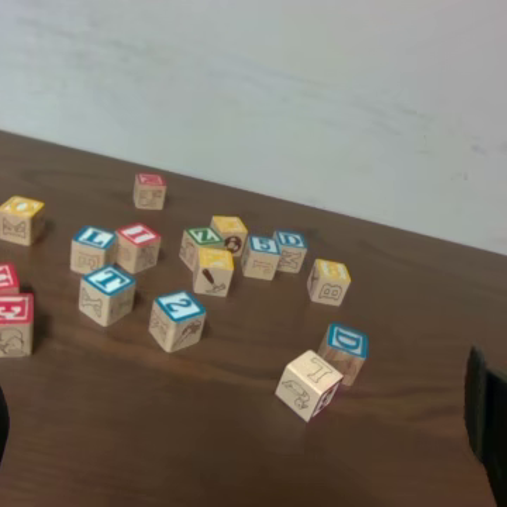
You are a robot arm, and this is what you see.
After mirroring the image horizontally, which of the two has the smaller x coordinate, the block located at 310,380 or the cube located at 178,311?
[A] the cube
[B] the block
B
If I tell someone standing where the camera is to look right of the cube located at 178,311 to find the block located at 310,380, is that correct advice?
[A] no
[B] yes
B
